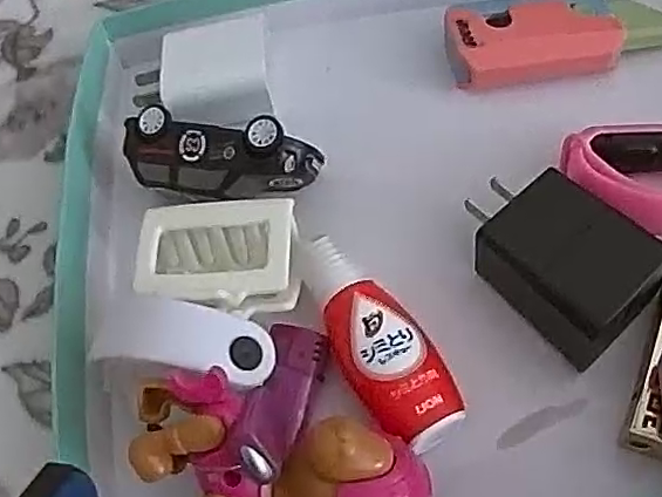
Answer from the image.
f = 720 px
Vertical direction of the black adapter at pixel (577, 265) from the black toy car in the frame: down
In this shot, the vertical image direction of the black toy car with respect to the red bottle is up.
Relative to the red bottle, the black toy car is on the left in the image.
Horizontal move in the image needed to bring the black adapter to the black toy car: left.
